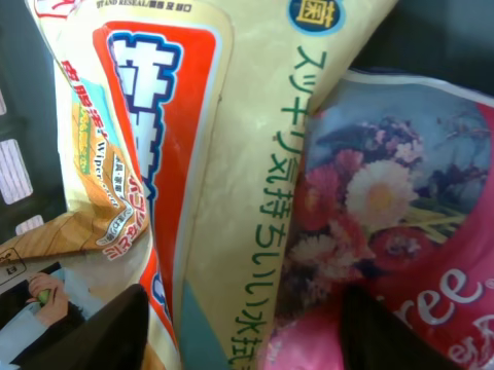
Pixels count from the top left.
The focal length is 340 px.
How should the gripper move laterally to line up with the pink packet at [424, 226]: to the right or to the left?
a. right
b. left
a.
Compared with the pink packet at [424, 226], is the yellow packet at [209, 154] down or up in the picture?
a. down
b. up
b.
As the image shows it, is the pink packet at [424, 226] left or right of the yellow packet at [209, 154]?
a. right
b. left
a.
